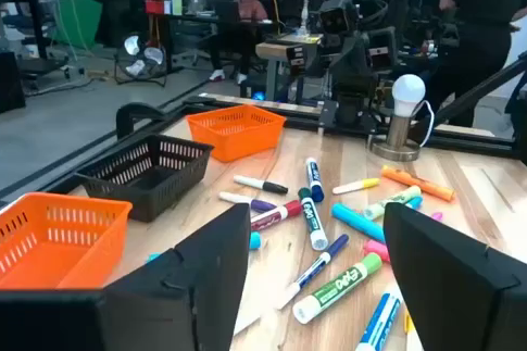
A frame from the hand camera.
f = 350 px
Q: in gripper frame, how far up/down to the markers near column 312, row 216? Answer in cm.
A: 16.1 cm down.
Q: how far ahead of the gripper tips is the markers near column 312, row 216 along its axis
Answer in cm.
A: 29.3 cm forward.
